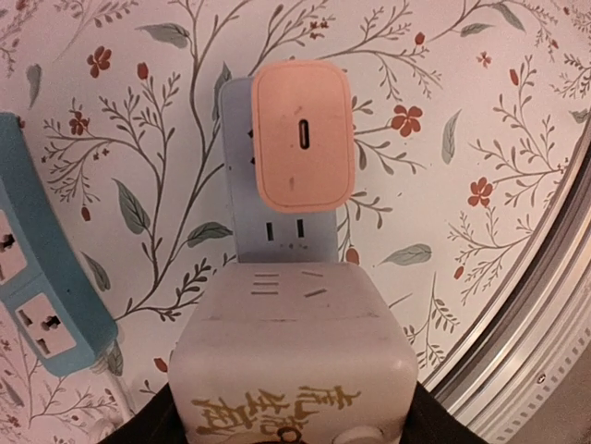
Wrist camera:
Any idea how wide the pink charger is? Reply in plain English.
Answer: The pink charger: about 2.7 centimetres.
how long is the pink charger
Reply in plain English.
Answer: Approximately 4.2 centimetres.
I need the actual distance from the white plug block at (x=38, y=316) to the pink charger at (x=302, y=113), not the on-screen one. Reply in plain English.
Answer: Looks like 17.0 centimetres.
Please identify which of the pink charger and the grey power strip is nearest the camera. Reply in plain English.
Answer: Going with the pink charger.
